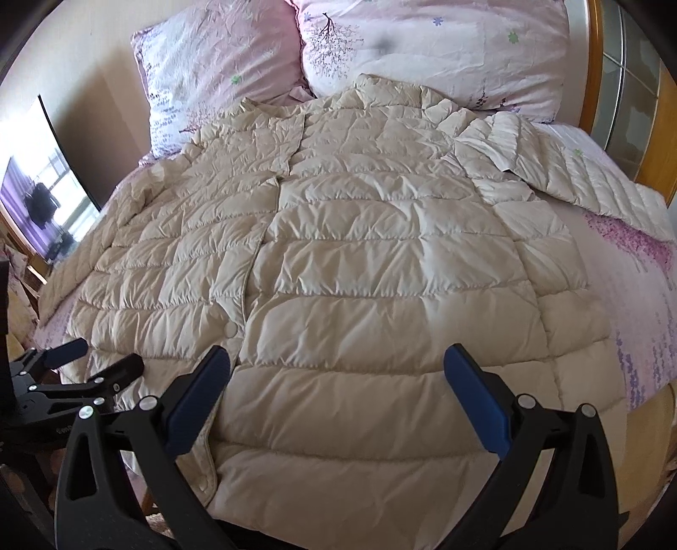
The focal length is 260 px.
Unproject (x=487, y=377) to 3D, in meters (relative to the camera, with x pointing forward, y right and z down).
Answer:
(0.078, 0.055, 0.037)

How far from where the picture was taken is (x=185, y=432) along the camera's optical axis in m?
0.063

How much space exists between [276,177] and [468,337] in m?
0.214

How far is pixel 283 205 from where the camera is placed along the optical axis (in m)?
0.212

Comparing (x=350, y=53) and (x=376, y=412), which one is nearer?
(x=376, y=412)

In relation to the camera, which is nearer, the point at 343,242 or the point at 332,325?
the point at 332,325

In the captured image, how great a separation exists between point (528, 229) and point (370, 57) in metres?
0.413

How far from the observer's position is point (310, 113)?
1.218 ft

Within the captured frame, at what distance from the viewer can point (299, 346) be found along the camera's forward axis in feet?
0.407

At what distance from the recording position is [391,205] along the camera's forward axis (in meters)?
0.184

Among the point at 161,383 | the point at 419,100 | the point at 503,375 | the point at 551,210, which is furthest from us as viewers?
the point at 419,100

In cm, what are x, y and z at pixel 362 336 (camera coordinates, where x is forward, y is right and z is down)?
(12.4, 1.3, 2.9)

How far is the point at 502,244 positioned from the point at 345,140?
0.222m

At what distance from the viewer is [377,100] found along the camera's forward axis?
13.54 inches

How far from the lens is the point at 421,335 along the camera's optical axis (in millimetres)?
119

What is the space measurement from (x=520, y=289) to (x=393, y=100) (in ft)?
1.182

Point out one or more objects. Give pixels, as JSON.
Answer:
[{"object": "dark television screen", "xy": [42, 191]}, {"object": "pink floral sheet", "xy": [635, 288]}, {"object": "wooden headboard", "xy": [593, 64]}]

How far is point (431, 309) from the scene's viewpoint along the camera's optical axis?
0.127 metres
